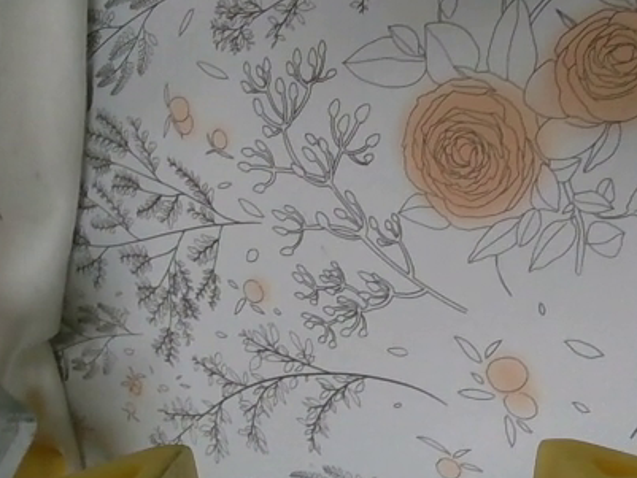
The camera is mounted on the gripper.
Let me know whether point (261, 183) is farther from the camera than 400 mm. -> no
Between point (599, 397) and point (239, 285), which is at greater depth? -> My answer is point (239, 285).
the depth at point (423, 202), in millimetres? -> Maybe 176 mm.
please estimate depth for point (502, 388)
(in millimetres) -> Estimated at 178 mm.
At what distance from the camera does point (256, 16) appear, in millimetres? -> Depth: 192 mm.
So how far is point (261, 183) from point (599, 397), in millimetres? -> Approximately 122 mm.
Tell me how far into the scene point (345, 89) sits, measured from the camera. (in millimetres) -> Its depth is about 181 mm.
